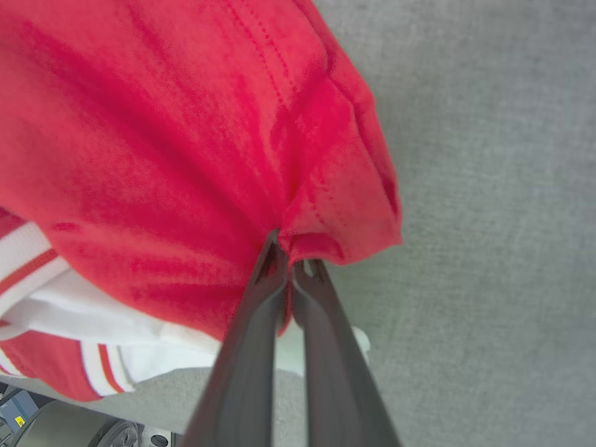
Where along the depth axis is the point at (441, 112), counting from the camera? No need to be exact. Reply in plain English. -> Depth: 101 millimeters.
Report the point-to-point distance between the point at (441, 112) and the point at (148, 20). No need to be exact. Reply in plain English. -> They're about 104 millimeters apart.
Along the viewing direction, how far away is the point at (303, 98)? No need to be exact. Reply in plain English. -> 101 millimeters.
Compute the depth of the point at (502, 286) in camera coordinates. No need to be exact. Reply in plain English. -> Around 117 millimeters.
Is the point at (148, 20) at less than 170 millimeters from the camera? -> Yes
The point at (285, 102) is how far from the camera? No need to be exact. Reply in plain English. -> 101 millimeters.
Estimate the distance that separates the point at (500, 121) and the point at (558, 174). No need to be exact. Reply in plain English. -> My estimate is 28 millimeters.
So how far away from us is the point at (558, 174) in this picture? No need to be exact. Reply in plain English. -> Around 104 millimeters.
